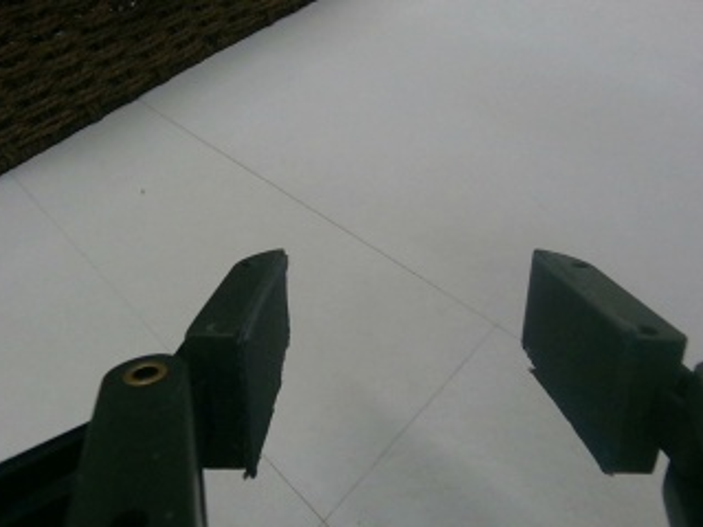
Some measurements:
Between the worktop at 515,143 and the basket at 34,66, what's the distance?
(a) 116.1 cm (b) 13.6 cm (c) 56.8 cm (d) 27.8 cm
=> (d) 27.8 cm
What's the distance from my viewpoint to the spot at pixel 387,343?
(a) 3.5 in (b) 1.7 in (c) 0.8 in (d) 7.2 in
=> (d) 7.2 in
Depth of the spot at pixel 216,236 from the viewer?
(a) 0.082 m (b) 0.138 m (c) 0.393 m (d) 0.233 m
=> (d) 0.233 m
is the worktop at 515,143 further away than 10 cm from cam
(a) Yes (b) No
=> (a) Yes
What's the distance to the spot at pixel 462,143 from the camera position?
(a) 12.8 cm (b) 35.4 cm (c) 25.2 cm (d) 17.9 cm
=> (c) 25.2 cm
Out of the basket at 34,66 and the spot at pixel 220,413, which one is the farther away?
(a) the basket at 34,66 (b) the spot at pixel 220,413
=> (a) the basket at 34,66
